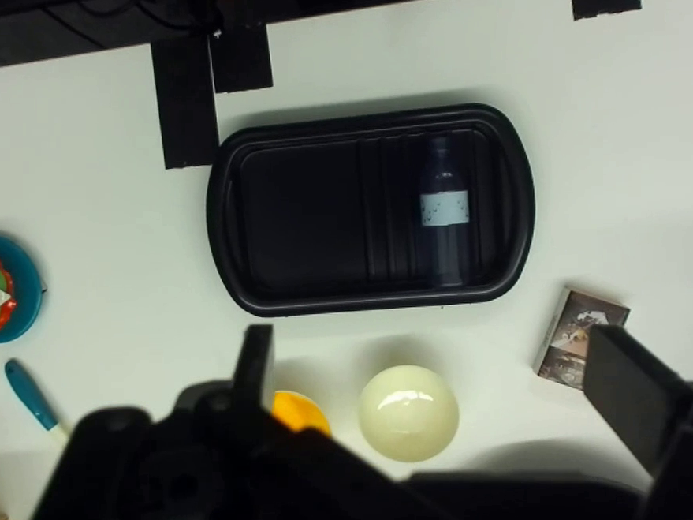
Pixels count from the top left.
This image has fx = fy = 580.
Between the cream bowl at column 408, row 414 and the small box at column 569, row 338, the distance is 14.3 centimeters.
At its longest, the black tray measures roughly 26.0 centimeters.
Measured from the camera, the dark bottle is 44.1 centimeters away.
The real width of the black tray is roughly 15.4 centimeters.
